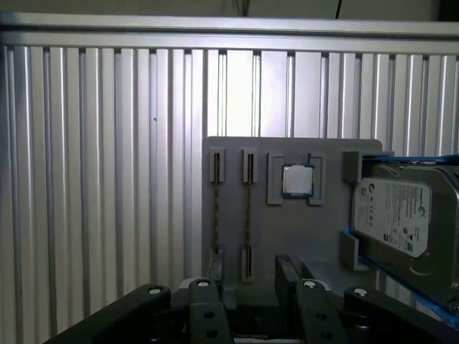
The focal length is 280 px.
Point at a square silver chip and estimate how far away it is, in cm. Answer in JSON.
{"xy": [296, 180], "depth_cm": 31.0}
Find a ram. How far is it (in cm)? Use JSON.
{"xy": [248, 216], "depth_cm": 32.1}
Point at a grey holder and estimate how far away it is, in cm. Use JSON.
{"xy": [287, 236], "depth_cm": 32.6}
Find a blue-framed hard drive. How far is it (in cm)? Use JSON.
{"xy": [401, 216], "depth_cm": 23.7}
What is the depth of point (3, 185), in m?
0.322
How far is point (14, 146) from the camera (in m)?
0.319
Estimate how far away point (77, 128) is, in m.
0.319
